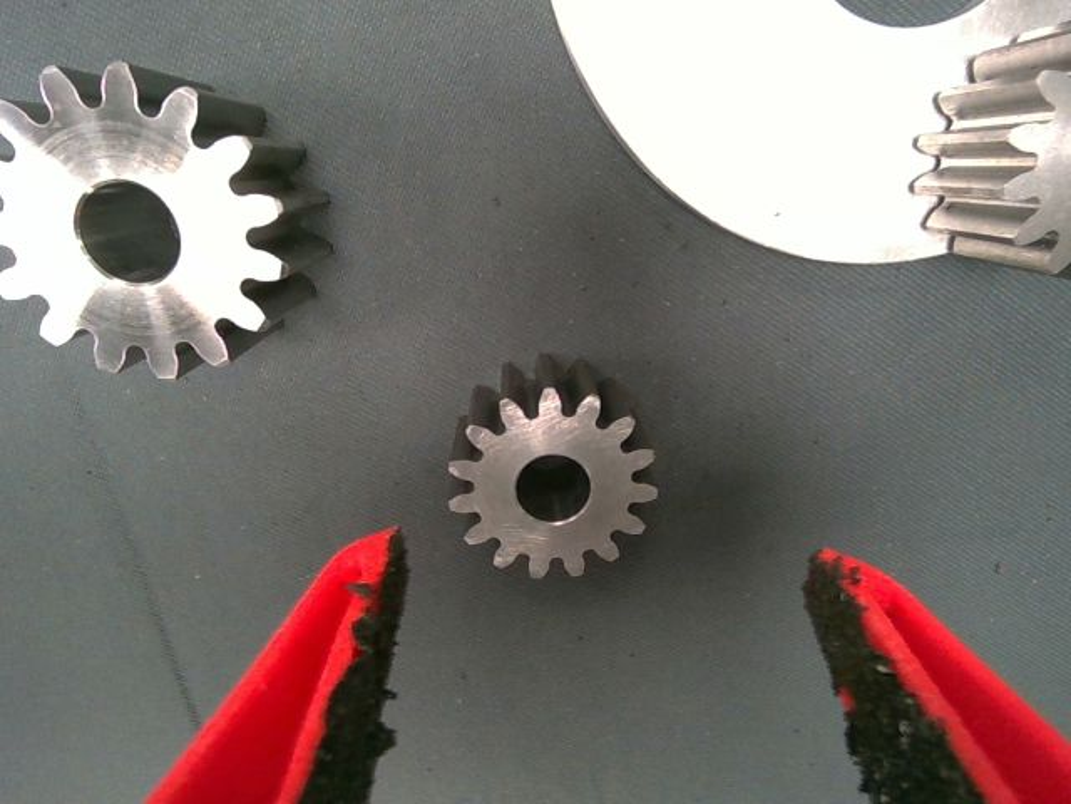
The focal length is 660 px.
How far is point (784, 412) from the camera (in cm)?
15.7
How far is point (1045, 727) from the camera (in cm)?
6.5
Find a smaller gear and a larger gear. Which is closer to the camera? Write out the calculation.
Smaller gear: at (553, 486), depth ≈ 14.2 cm
Larger gear: at (134, 226), depth ≈ 11.4 cm
Compare the depths: 11.4 < 14.2
Closer to the camera: larger gear
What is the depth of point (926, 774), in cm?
6.5
